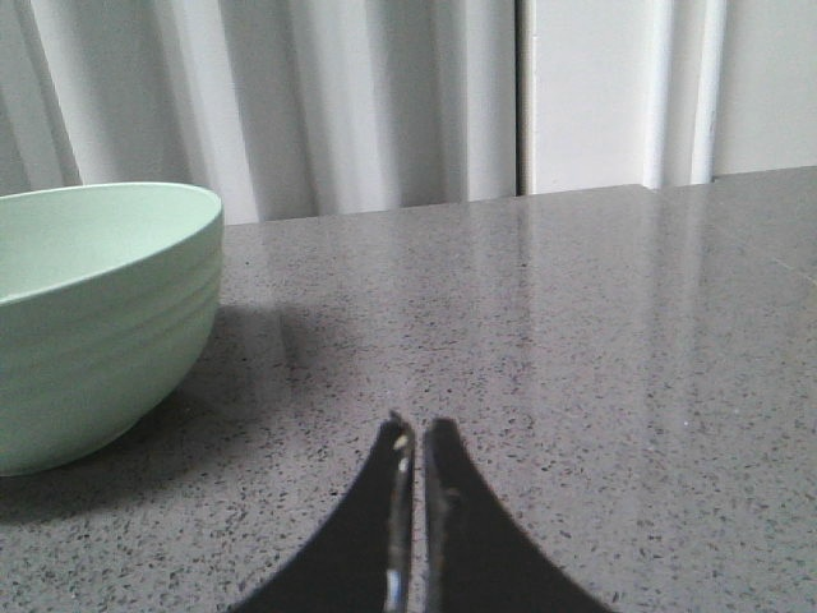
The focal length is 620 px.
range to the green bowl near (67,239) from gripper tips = 33.1 cm
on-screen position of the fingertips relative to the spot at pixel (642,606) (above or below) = above
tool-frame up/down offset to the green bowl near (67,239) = down: 3.0 cm
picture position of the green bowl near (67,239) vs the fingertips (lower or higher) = higher
